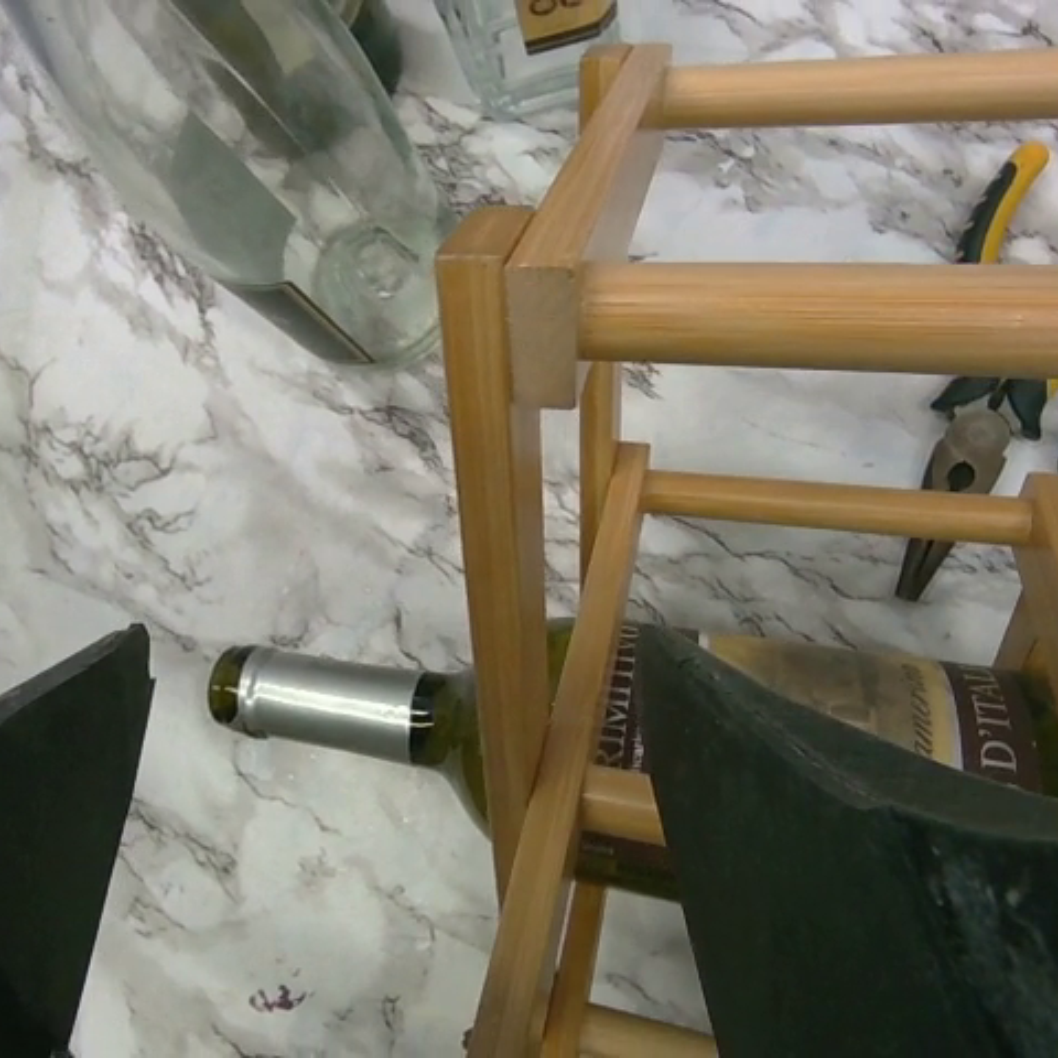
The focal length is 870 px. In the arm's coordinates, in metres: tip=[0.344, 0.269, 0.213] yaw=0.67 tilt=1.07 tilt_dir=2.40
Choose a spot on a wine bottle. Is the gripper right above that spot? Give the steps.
Wine bottle: at (986, 721)
Where the gripper would land: (558, 670)
Error right in the picture ≈ 0.115 m
Error up in the picture ≈ -0.017 m
Picture right, in the arm's axes = (cos(yaw), sin(yaw)) = (cos(0.67), sin(0.67)) = (0.784, 0.621)
Picture up, in the arm's axes = (-sin(yaw), cos(yaw)) = (-0.621, 0.784)
Move = error right · picture right + error up · picture up = 0.115 · (0.784, 0.621) + (-0.017) · (-0.621, 0.784) = (0.101, 0.058) m
New position = tip + move = (0.344, 0.269) + (0.101, 0.058) = (0.445, 0.327) m
Distance to move = √(0.101² + 0.058²) = 0.116 m
Lined up (within 0.02 m)? 0.116 ≥ 0.02, so no
